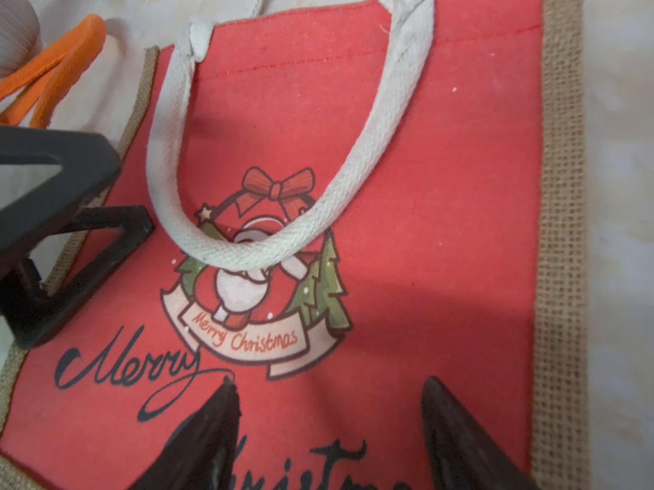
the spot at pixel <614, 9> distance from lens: 120 mm
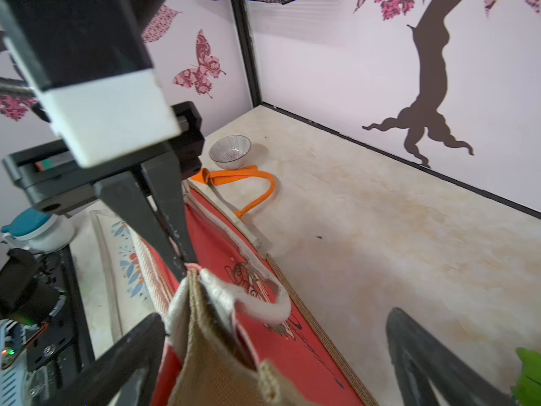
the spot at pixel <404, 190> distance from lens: 502 mm
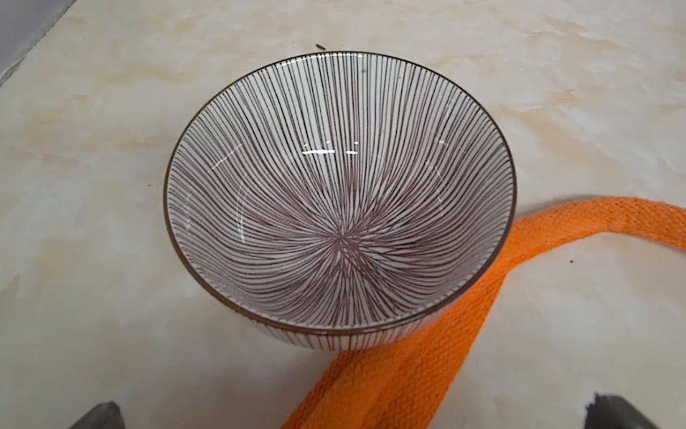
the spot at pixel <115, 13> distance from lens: 314 mm
